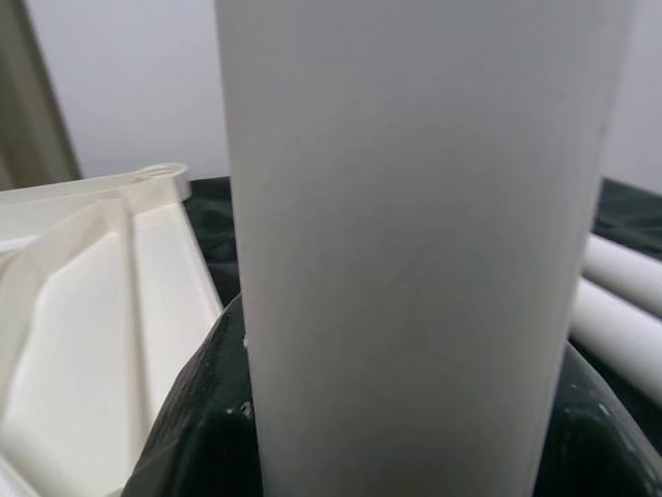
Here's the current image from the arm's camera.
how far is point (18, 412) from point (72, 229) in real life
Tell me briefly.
Estimated: 22.0 cm.
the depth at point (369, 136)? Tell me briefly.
Close to 4.5 cm.
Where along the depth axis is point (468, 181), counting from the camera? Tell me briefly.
It's about 4.7 cm away.
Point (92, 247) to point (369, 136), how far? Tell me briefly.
Roughly 37.2 cm.
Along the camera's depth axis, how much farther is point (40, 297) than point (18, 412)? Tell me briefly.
By about 8.9 cm.
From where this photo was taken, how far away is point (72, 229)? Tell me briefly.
About 37.5 cm from the camera.
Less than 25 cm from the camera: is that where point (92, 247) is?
nope
